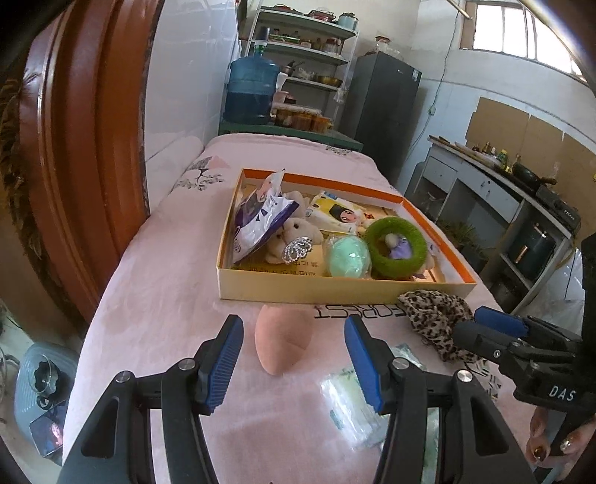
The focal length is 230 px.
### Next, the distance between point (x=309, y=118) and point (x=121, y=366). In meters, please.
1.300 m

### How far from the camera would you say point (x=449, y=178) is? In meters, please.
1.190 m

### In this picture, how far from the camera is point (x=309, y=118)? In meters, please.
1.077 m

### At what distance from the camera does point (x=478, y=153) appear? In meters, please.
0.929 m

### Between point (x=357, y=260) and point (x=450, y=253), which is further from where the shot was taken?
point (x=450, y=253)

